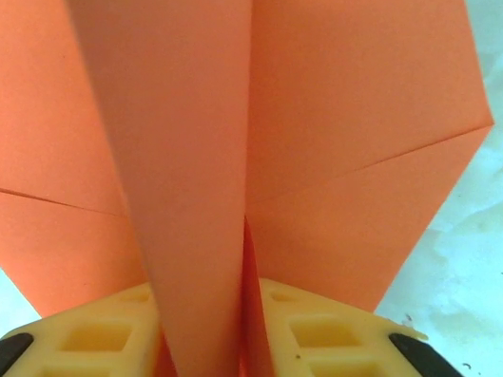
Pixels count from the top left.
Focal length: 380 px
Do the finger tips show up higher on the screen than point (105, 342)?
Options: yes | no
yes
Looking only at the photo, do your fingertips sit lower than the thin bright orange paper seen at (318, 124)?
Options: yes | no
yes
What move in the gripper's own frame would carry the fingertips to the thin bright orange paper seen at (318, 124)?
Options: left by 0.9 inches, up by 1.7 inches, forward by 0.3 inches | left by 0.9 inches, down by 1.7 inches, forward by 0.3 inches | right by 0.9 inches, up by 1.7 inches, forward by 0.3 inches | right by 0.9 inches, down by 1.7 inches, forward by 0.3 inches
right by 0.9 inches, up by 1.7 inches, forward by 0.3 inches
